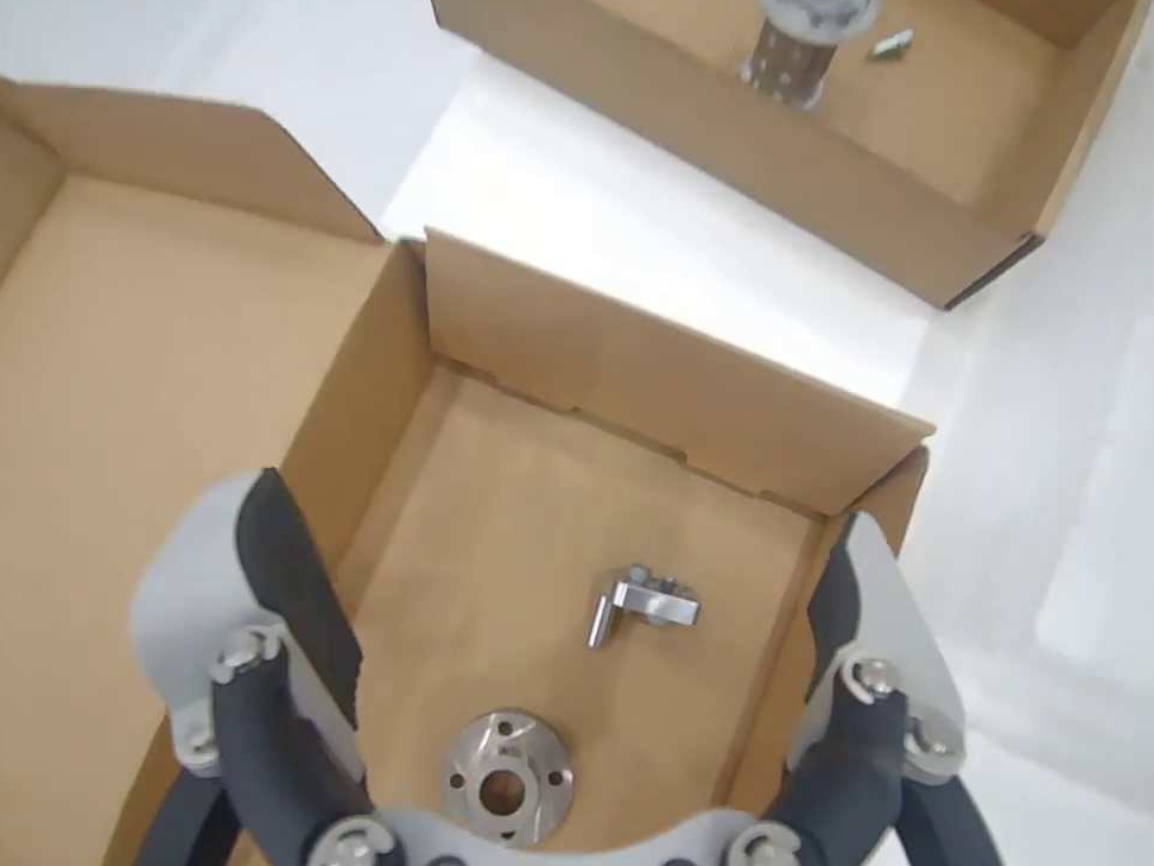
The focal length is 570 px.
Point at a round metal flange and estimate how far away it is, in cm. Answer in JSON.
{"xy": [509, 778], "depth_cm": 24.7}
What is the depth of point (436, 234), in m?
0.216
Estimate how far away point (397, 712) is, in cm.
24.8
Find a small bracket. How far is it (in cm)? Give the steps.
Location: (648, 602)
Opposite edges: (594, 612), (688, 590)
Size in the image = √((688 - 594)² + (612 - 590)²) = 97 px
Real size ≈ 4.2 cm
Depth = focal length × real size / size in the image = 570 × 4.2 / 97 = 24.7 cm
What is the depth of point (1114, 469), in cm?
26.5
